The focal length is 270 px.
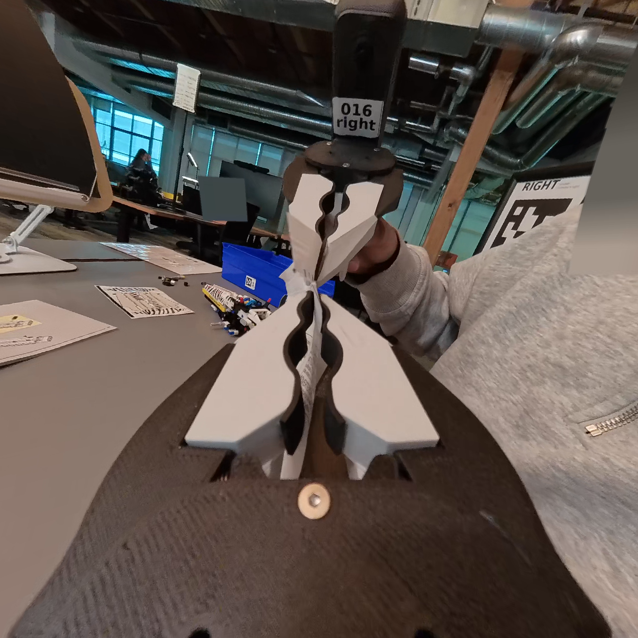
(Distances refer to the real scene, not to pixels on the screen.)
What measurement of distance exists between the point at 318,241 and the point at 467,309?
23.9cm

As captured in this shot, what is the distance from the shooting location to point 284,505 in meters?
0.049

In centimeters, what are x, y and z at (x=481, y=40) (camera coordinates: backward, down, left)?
(-206.7, -214.9, -125.6)

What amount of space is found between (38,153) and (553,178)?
0.993 m

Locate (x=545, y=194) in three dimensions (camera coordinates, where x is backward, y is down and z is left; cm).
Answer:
(-61.8, -28.8, -52.3)

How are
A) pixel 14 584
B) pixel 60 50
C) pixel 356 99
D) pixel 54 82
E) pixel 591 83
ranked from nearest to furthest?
pixel 14 584 → pixel 356 99 → pixel 54 82 → pixel 591 83 → pixel 60 50

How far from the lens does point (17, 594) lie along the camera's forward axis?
129 millimetres

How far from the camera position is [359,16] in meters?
0.158

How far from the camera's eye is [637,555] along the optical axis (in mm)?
129

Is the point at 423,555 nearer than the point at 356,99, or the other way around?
the point at 423,555

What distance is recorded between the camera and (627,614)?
0.398 feet

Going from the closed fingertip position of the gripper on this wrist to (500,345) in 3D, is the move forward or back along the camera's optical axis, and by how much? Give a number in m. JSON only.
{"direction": "forward", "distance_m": 0.093}

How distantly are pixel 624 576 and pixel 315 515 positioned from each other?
0.616 ft

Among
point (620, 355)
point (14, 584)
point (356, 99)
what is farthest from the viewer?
point (356, 99)

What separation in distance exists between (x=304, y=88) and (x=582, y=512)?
223.65 inches

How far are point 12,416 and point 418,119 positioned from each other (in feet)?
17.229

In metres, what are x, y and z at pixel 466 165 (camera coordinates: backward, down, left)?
(-2.593, -1.489, -1.431)

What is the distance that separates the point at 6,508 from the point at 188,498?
20.8 centimetres

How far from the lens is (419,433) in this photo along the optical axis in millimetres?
66

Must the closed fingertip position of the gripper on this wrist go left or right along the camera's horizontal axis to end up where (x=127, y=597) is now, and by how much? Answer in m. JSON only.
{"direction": "left", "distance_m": 0.028}

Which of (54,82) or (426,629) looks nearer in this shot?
(426,629)

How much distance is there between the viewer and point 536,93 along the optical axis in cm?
219.1

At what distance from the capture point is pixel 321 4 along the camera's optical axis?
2.168m

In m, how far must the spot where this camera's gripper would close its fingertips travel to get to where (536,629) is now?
0.132

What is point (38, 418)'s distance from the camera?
0.216 m

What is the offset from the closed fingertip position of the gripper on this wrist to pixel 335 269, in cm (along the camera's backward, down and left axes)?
(-0.4, -1.4, -1.0)

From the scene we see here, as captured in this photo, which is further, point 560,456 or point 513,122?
point 513,122
